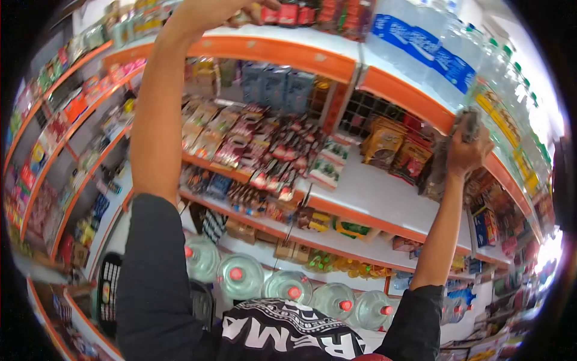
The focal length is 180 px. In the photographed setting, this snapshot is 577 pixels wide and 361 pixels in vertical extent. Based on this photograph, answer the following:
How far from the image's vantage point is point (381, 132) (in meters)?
0.575

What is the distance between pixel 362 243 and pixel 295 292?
16.99 inches

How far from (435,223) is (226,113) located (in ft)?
2.410

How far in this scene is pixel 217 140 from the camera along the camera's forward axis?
1.896ft

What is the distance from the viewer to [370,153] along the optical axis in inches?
25.00

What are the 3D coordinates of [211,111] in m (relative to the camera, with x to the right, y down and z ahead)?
(-0.282, -0.270, 0.621)

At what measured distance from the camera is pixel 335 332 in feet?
0.707

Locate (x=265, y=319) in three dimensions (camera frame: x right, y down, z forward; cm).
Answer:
(-3.0, 19.9, 21.4)

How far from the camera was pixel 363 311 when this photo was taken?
834 mm

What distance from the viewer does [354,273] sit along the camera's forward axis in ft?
3.518

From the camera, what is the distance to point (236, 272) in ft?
2.512

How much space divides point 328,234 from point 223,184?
22.97 inches

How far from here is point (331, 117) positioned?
2.137ft

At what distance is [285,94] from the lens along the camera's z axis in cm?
67.2

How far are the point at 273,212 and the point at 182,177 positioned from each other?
50.9 cm

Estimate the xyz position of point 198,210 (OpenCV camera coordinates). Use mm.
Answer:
(-580, 181, 1105)
